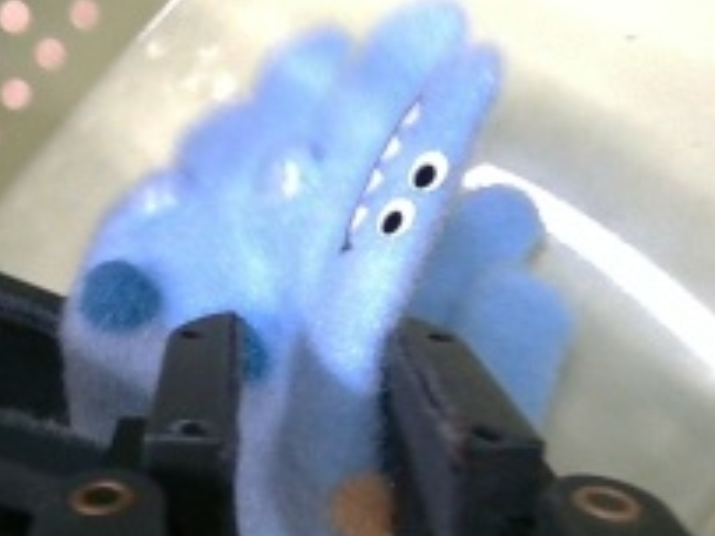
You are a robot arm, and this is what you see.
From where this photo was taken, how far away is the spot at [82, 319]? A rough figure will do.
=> roughly 5 in
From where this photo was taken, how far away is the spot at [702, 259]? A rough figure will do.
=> roughly 6 in
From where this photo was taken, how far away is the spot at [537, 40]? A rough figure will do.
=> roughly 8 in
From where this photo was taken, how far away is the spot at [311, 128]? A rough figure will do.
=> roughly 5 in
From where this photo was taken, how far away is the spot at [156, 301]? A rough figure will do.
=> roughly 5 in
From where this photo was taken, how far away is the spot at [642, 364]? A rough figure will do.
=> roughly 6 in
